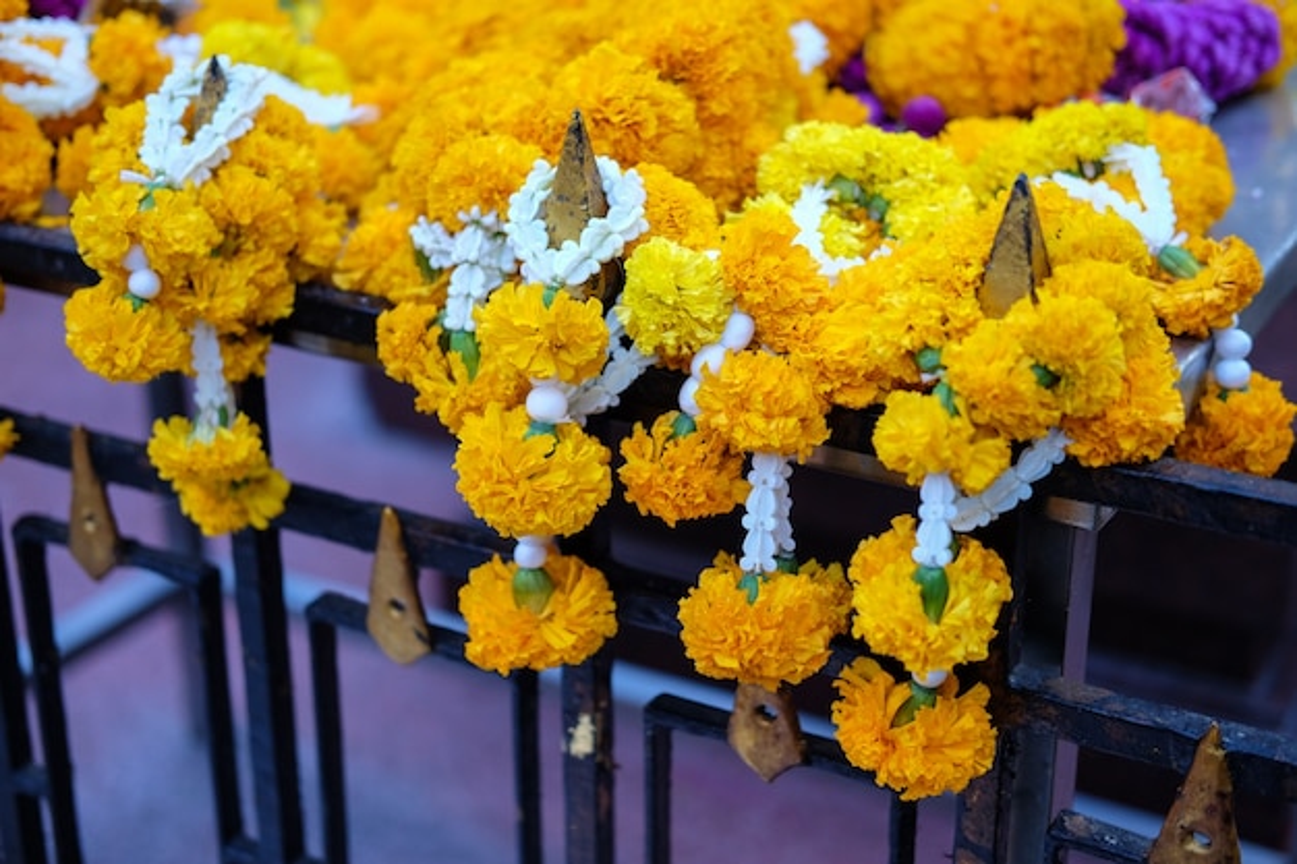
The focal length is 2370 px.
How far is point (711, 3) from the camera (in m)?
0.940
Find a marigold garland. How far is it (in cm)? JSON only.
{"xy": [763, 622], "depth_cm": 83.5}
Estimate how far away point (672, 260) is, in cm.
82.6
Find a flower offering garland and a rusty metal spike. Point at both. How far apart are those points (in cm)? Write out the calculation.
Flower offering garland: at (202, 268), depth ~ 91.5 cm
Rusty metal spike: at (581, 206), depth ~ 84.0 cm
Offset across the image ~ 14.9 cm
Depth offset = 91.5 - 84.0 = 7.5 cm
Total distance = sqrt(offset across the image**2 + depth offset**2) = sqrt(14.9**2 + 7.5**2) = 16.7 cm
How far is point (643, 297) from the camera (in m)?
0.831
